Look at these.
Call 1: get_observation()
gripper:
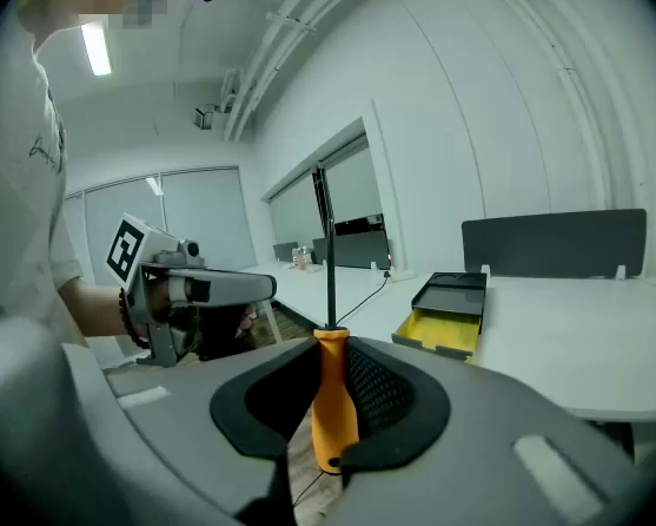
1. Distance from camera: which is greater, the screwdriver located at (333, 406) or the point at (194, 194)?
The point at (194, 194)
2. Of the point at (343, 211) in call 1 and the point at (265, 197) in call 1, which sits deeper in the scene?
The point at (265, 197) in call 1
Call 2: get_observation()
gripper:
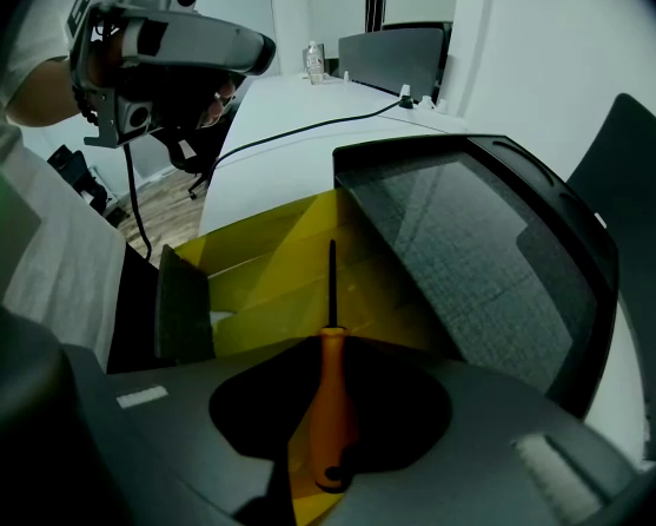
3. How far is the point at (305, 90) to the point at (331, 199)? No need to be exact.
Roughly 0.8 metres
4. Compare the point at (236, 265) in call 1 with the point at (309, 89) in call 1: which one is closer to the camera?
The point at (309, 89) in call 1
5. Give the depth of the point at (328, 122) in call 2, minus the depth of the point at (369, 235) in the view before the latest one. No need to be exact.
-0.8 metres
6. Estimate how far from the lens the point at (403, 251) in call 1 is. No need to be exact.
Roughly 1.0 metres
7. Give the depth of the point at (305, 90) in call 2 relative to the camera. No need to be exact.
Roughly 0.6 metres
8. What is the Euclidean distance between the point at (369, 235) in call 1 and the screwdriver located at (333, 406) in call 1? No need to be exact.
Roughly 1.1 metres
